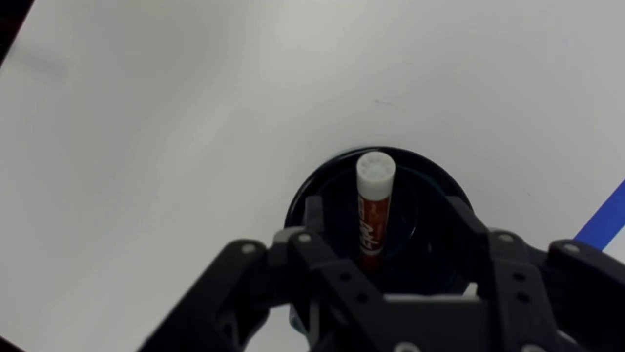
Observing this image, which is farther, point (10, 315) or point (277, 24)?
point (10, 315)

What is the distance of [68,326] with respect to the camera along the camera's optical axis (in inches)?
12.18

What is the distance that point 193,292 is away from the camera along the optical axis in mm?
96

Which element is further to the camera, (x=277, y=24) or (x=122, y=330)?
(x=122, y=330)

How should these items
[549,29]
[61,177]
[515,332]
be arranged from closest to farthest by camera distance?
[515,332], [549,29], [61,177]

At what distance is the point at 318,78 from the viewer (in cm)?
27.0

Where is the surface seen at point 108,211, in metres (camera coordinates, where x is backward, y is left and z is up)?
(-0.291, 0.168, -0.028)

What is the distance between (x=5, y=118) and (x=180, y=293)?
19.5 centimetres

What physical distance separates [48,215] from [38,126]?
7.2 centimetres

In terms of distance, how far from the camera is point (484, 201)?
0.281 meters

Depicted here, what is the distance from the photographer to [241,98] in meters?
0.273

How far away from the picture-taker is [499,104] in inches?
10.58

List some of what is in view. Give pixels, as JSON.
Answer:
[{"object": "red marker", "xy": [374, 215]}]

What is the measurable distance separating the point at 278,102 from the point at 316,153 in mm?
49

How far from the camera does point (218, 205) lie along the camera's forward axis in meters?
0.288

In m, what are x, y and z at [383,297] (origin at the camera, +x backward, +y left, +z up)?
(-0.088, -0.017, -0.030)

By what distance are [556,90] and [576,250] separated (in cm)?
20.0

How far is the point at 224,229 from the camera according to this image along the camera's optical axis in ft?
0.953
